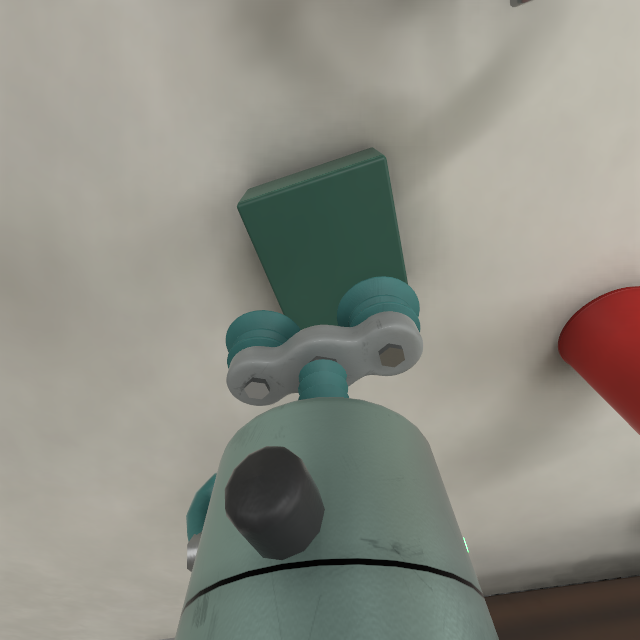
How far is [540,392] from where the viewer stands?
31.0 centimetres

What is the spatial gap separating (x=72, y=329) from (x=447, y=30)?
31.3cm

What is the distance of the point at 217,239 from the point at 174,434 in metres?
0.216

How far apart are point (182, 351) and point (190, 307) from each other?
4.5 cm

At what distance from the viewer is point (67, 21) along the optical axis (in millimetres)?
158

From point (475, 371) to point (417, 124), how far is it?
0.681ft

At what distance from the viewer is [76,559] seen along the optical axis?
0.478 m

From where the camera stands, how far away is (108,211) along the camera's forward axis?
0.680 feet

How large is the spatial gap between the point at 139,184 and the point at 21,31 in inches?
3.10

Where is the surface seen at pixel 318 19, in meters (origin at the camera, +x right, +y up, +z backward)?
(-0.001, 0.147, -0.160)

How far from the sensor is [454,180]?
20.3 cm

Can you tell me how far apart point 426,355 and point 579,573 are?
0.605 m

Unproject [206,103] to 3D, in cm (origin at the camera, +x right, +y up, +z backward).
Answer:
(-6.2, 11.7, -17.7)

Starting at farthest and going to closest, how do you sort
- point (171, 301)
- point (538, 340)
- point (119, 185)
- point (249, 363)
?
point (538, 340) > point (171, 301) > point (119, 185) > point (249, 363)

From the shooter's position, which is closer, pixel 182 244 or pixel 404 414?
pixel 182 244

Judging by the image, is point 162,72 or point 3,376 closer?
point 162,72

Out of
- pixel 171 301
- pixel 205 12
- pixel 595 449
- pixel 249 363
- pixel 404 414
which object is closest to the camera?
pixel 249 363

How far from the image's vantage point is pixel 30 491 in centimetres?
37.8

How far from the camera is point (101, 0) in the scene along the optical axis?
0.154 meters

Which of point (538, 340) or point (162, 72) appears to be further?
point (538, 340)

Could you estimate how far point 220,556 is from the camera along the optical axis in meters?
0.049

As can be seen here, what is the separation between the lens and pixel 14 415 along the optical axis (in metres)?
0.307

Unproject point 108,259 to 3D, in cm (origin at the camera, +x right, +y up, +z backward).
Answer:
(-14.5, 4.2, -22.5)
